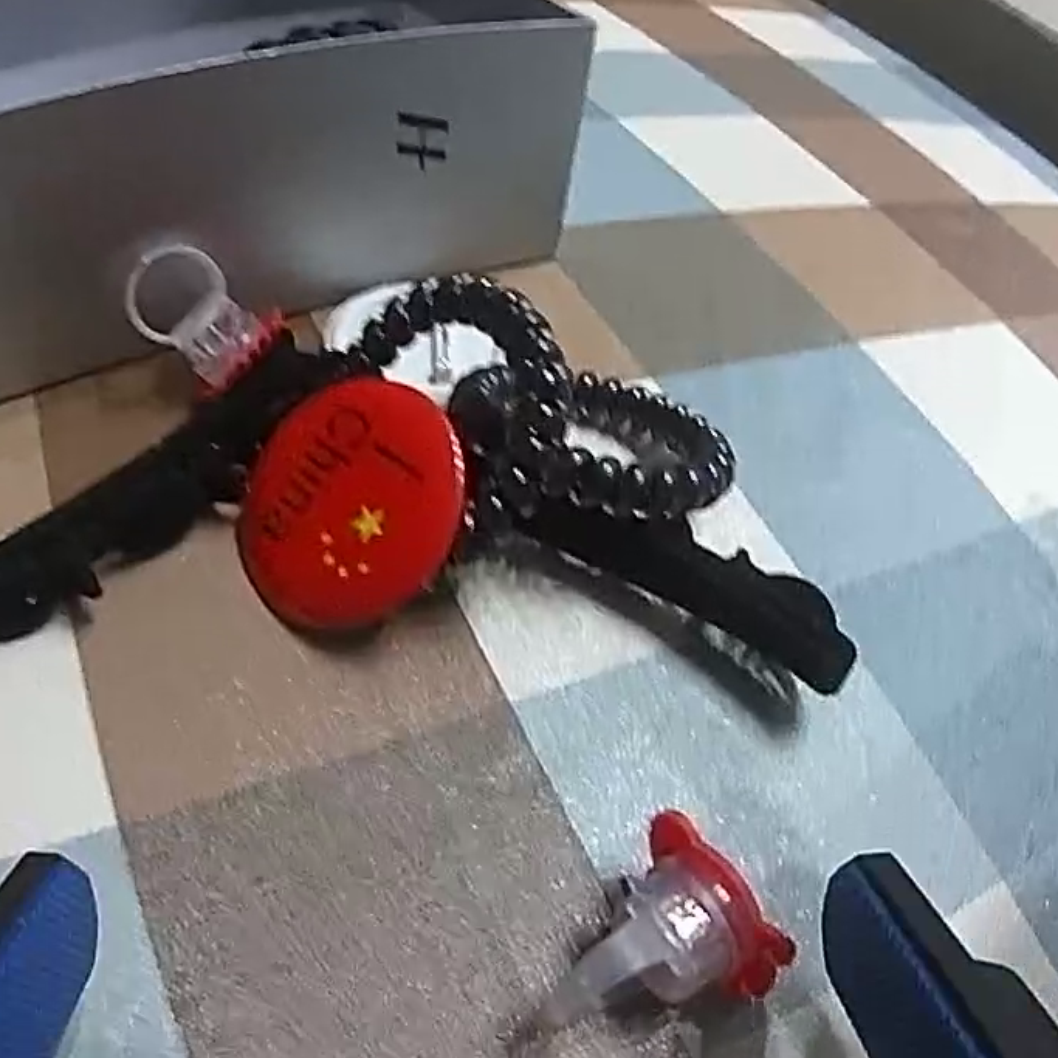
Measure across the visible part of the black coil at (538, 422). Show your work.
True size ≈ 2.8 cm
Opposite edges: (476, 515), (572, 372)
Size in pixels = sqrt((572 - 476)^2 + (515 - 372)^2) = 172 px
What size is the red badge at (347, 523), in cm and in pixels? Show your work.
True size ≈ 4.2 cm
Opposite edges: (312, 630), (394, 383)
Size in pixels = sqrt((394 - 312)^2 + (630 - 383)^2) = 260 px
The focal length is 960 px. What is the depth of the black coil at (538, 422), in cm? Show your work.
Depth = focal length * true size / size in pixels = 960 * 2.8 / 172 = 15.6 cm
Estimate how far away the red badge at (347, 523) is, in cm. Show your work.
Depth = focal length * true size / size in pixels = 960 * 4.2 / 260 = 15.5 cm
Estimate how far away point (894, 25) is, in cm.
42.1
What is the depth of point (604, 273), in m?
0.226
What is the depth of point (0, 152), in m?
0.142
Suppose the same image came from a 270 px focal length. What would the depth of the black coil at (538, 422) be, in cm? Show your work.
Depth = focal length * true size / size in pixels = 270 * 2.8 / 172 = 4.4 cm
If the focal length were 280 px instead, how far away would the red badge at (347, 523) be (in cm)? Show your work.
Depth = focal length * true size / size in pixels = 280 * 4.2 / 260 = 4.5 cm
